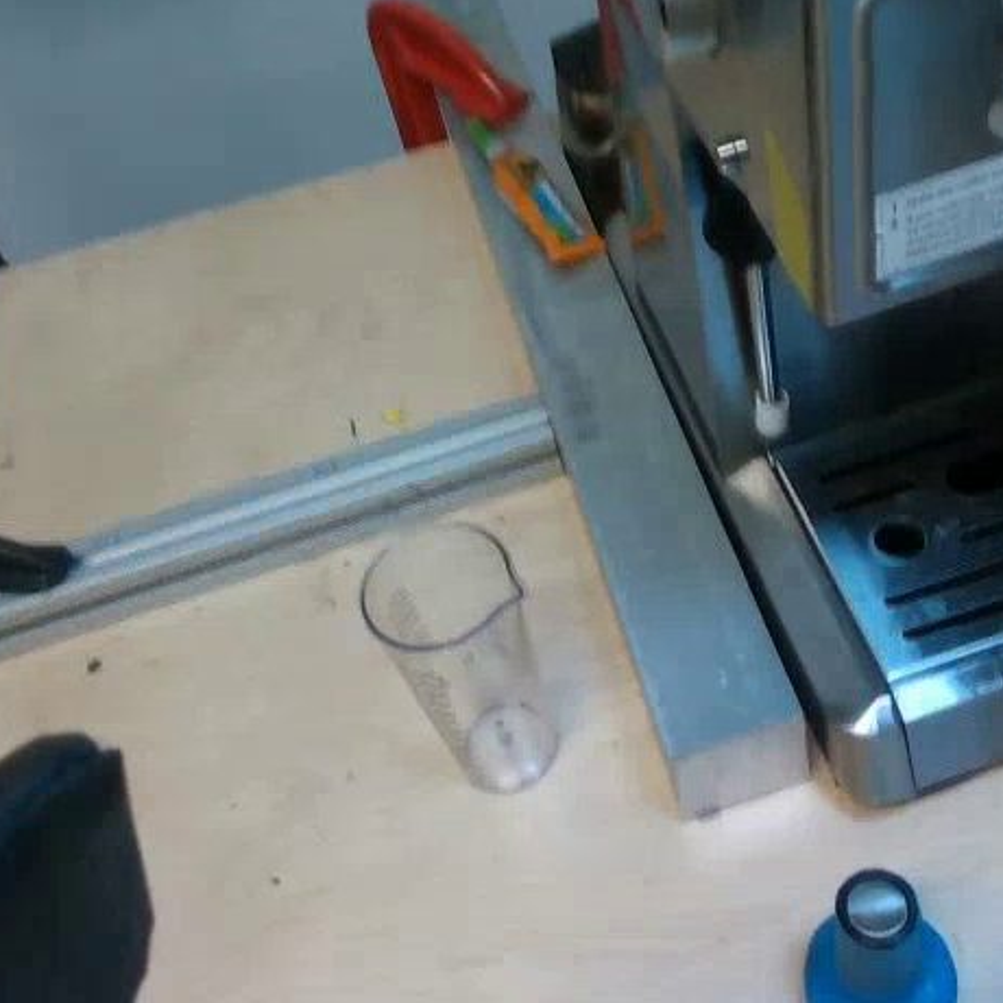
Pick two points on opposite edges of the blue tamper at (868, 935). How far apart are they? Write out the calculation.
True size ~ 4.2 cm
Opposite edges: (814, 935), (940, 935)
Apparent size = 940 - 814 = 126 px
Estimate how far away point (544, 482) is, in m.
0.616
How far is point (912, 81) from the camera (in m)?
0.283
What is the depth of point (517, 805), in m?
0.517
